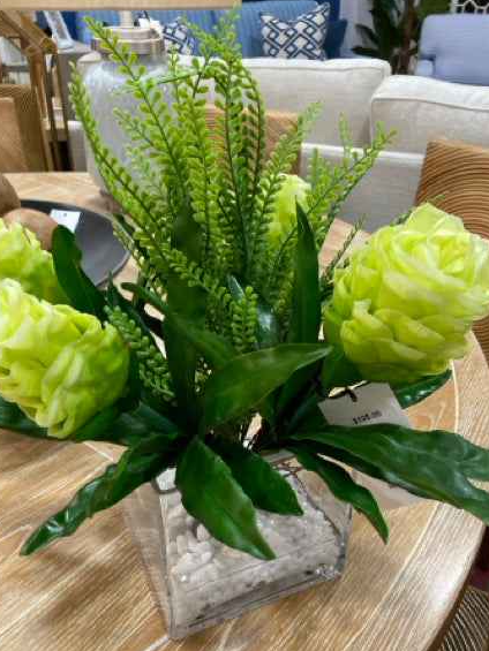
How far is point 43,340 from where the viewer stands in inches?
12.2

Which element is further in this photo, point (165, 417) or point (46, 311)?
point (165, 417)

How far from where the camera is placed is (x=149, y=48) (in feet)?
3.91

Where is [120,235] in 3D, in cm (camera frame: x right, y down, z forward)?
(-8, -6, 40)

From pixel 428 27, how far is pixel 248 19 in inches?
49.8

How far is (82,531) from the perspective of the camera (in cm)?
56

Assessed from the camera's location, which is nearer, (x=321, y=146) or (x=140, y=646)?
(x=140, y=646)

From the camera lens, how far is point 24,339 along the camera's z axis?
300mm

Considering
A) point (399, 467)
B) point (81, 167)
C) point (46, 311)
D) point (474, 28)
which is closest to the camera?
point (46, 311)

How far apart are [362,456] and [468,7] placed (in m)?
5.47

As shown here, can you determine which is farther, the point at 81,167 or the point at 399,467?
the point at 81,167

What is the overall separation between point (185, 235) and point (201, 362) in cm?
9

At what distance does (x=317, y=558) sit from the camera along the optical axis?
0.49 m

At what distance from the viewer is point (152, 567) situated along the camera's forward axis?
1.55 ft

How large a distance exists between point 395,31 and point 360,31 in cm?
47

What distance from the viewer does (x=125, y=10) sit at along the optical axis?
1.14 metres

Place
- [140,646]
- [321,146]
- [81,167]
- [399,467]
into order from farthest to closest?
[81,167] > [321,146] > [140,646] > [399,467]

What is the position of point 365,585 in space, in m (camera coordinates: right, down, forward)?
(0.09, 0.20, 0.51)

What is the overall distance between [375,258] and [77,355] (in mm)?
154

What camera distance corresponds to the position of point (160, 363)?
1.29ft

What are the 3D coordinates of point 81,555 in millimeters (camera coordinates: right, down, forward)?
(-135, 191, 532)

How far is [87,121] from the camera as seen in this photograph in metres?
0.36

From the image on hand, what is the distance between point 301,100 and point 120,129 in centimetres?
81
